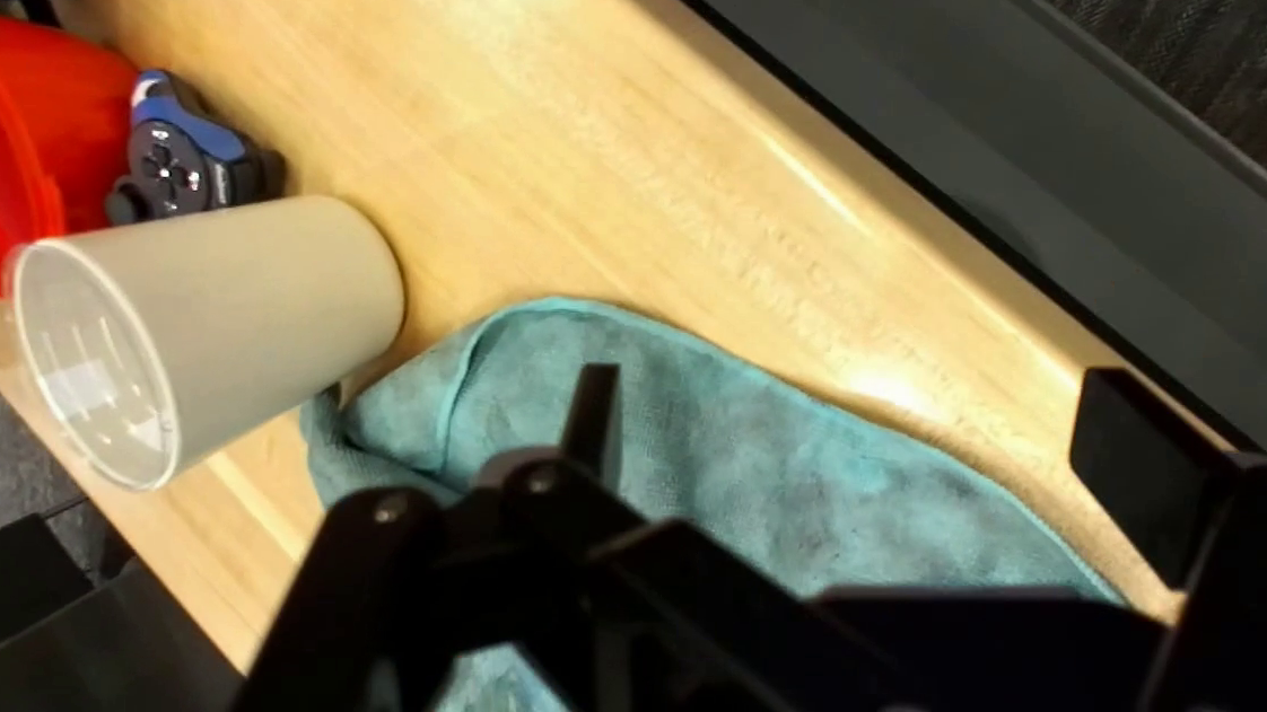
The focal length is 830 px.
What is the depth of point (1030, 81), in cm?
119.2
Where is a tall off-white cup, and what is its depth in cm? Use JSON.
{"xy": [223, 317], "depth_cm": 30.1}
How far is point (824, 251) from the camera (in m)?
0.275
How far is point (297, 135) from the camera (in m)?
0.387
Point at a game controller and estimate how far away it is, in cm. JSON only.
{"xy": [189, 152], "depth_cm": 36.5}
